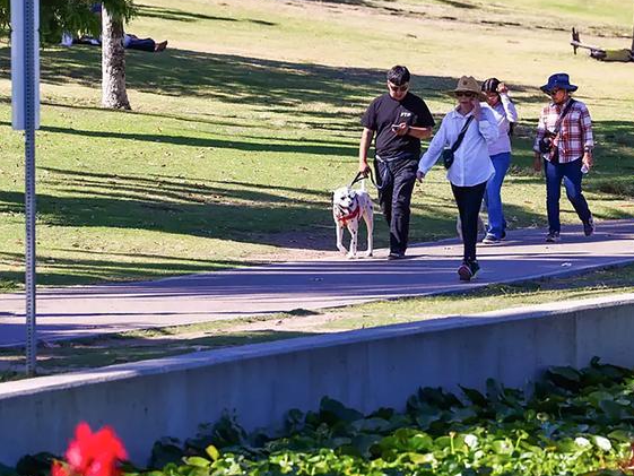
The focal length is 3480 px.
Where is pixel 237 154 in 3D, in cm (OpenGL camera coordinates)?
(-122, 129, -5396)

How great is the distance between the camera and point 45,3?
122ft

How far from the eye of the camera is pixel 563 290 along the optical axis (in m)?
28.7

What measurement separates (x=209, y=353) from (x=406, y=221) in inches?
625

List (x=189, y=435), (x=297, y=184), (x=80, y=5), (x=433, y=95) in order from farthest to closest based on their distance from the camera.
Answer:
1. (x=433, y=95)
2. (x=297, y=184)
3. (x=80, y=5)
4. (x=189, y=435)

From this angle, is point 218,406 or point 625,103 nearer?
point 218,406

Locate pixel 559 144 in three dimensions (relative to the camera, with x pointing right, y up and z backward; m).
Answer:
(2.51, 0.97, -35.97)

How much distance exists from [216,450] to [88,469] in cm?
759

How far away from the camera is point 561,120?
117ft

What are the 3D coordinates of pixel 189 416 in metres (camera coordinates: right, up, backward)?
(-0.63, -0.88, -17.15)

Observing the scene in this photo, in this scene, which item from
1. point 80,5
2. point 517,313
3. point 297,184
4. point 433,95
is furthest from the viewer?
point 433,95

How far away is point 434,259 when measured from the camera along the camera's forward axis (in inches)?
1353

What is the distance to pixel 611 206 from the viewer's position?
154 feet

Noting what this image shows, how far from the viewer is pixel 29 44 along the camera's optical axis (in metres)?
18.8

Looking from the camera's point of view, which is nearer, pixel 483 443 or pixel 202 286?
pixel 483 443

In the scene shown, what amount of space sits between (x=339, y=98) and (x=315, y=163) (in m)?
18.5

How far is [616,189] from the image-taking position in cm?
5065

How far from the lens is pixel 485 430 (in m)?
18.1

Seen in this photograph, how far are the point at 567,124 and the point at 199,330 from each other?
11612 millimetres

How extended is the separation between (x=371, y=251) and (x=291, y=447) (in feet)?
58.8

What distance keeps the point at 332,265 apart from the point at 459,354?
14.0m

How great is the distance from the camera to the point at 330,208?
144ft

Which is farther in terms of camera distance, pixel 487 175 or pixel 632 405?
pixel 487 175
